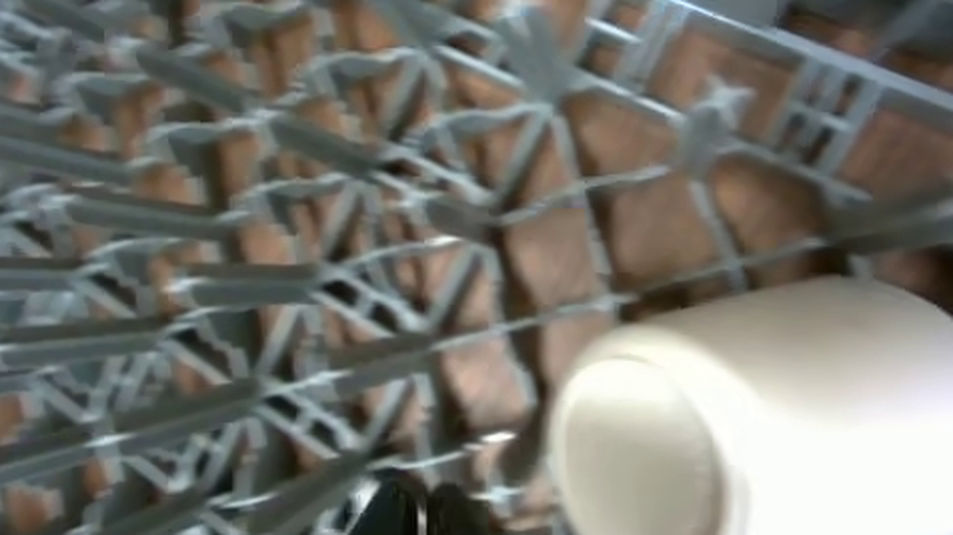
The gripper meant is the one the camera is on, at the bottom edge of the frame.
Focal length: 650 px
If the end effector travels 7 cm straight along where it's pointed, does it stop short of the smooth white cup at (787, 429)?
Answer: Nope
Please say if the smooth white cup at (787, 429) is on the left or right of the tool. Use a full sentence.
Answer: From the hand's current position, the smooth white cup at (787, 429) is to the right.
